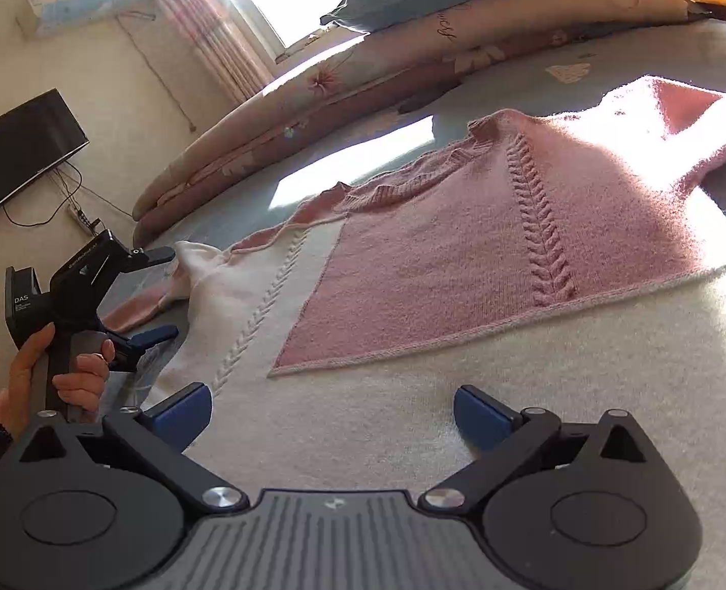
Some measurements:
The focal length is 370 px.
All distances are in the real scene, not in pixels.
Report the point-to-point distance between the spot at 534,23 and the spot at 109,52.
The distance is about 2576 millimeters.
Which of the spot at 109,52 or the spot at 534,23 is the shorter distance from the camera?
That would be the spot at 534,23.
Compute the depth of the spot at 626,392 in camera coordinates.
The camera is 112 millimeters from the spot at 626,392.
From the camera's point of view, is the spot at 218,114 more than 1000 millimeters away? Return a boolean.
True
Depth to the spot at 33,457, please.
It's 55 millimeters away.
Compute the depth of the spot at 114,536 in camera coordinates.
Somewhere near 39 millimeters.
